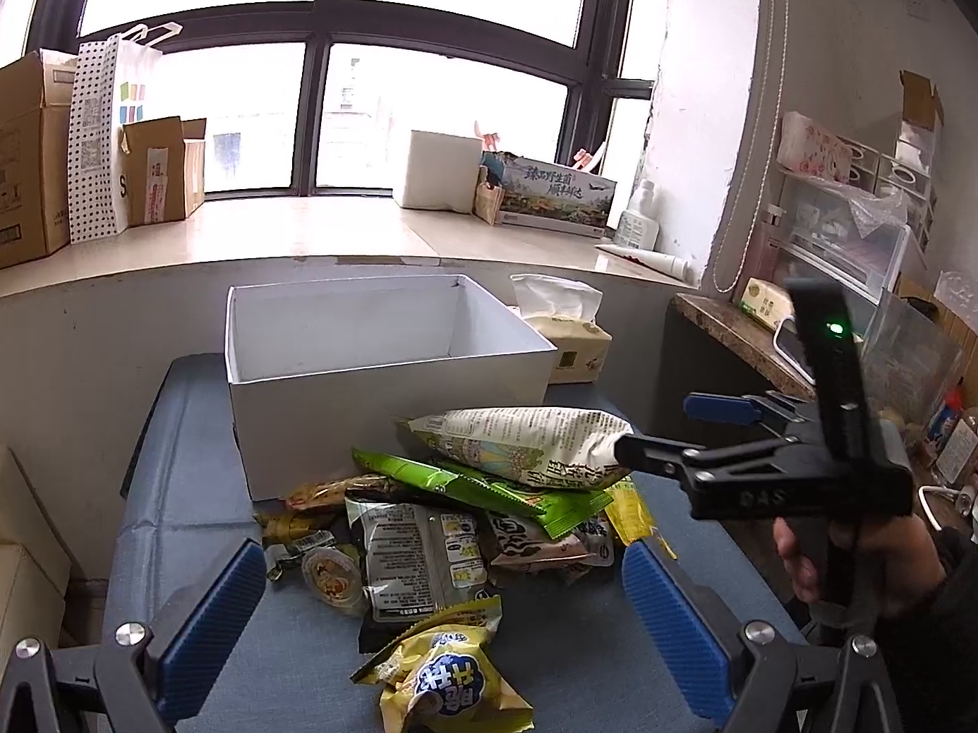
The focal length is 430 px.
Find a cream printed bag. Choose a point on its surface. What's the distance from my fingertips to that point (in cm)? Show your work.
Where the fingertips would meet: at (447, 527), depth ~ 13.1 cm
Cream printed bag: at (526, 444), depth ~ 31.2 cm
Forward = object depth - fingertip depth = 31.2 - 13.1 = 18.1 cm
Right of the fingertips ~ 5.7 cm
Down from the fingertips ~ -1.3 cm
Distance = sqrt(forward**2 + right**2 + down**2) = sqrt(18.1**2 + 5.7**2 + (-1.3)**2) = 19.0 cm
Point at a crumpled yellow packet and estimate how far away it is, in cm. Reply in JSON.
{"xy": [449, 691], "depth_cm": 19.0}
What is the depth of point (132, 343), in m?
0.475
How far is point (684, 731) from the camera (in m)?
0.217
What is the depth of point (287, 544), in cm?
28.9
